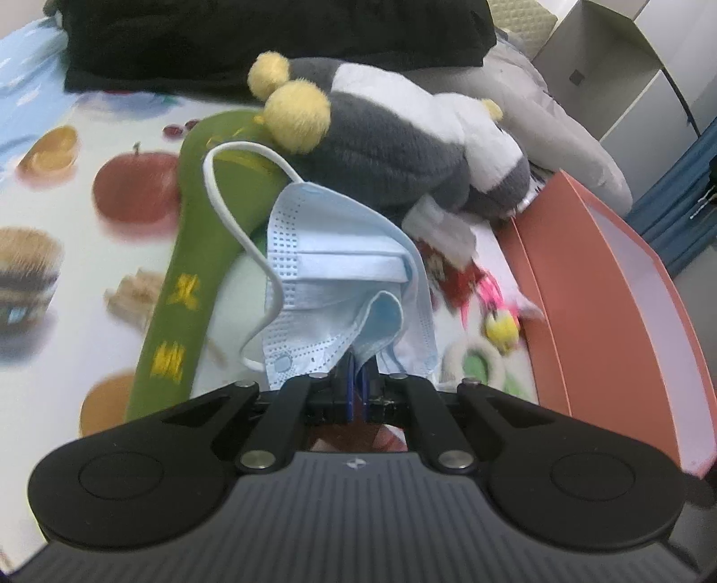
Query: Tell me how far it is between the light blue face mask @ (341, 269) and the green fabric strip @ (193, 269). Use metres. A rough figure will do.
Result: about 0.09 metres
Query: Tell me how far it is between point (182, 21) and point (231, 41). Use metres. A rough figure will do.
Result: about 0.06 metres
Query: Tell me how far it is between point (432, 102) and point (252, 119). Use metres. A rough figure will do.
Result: about 0.16 metres
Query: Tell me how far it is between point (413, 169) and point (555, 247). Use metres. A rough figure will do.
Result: about 0.18 metres
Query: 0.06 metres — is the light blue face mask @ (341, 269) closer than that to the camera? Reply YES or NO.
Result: NO
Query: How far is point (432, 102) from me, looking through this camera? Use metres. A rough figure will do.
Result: about 0.27 metres
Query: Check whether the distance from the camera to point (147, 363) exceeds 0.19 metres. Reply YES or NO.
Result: NO
